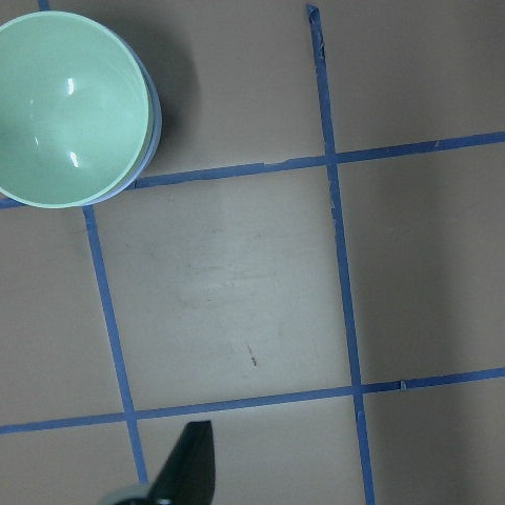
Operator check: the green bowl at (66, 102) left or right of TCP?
left
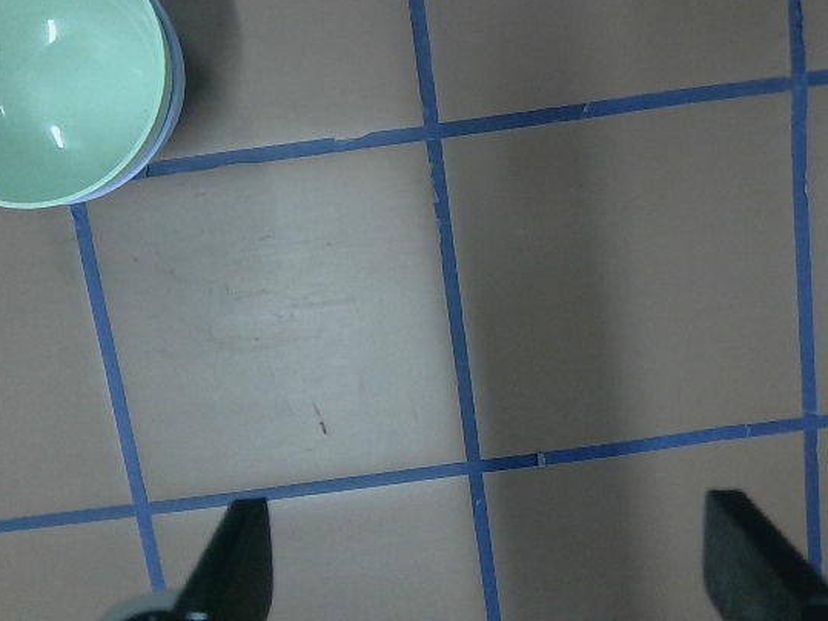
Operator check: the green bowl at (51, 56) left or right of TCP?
left
